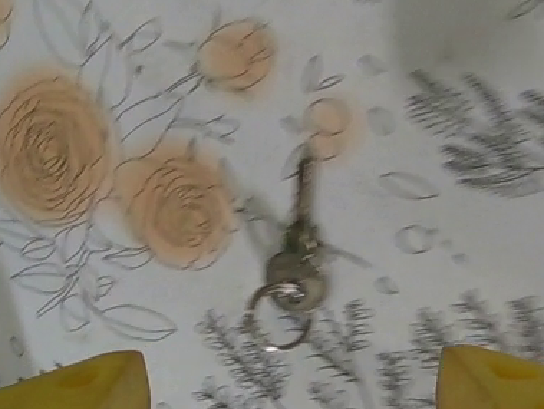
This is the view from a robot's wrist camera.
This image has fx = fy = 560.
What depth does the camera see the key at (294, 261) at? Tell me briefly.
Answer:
Estimated at 12.7 centimeters.
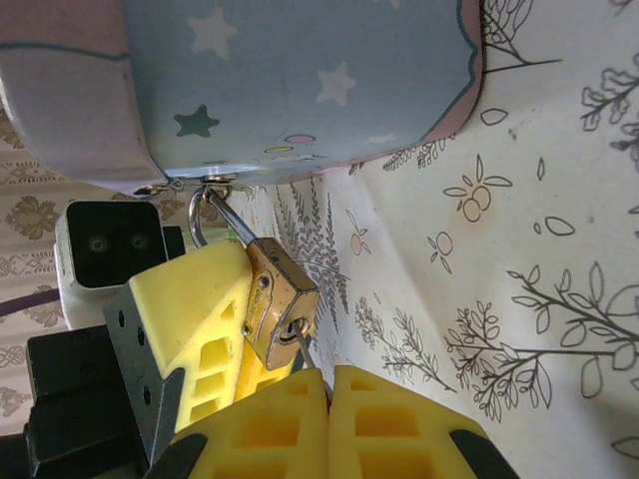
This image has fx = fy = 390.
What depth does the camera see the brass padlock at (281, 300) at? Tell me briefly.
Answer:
Estimated at 10.5 centimeters.
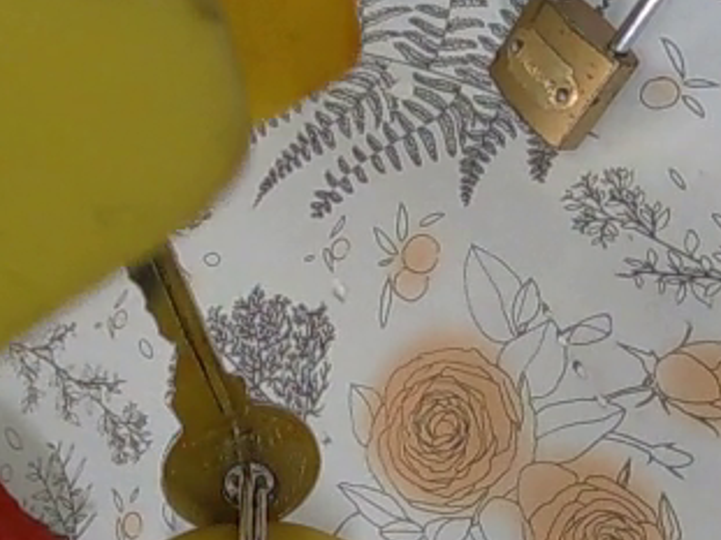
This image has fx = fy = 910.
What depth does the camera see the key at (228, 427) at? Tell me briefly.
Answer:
Estimated at 9.1 centimeters.
